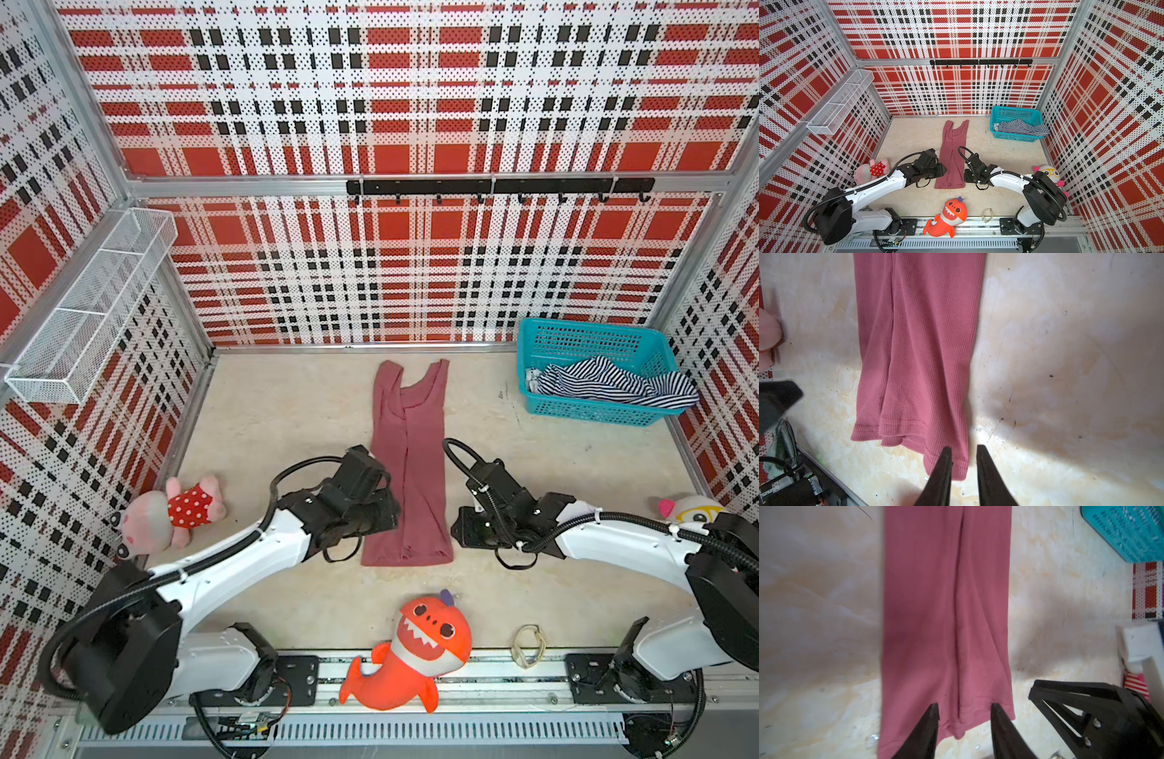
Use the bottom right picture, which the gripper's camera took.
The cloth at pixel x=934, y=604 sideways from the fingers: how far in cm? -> left 3.2
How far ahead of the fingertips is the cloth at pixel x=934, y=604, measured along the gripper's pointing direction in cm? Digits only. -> 9.8
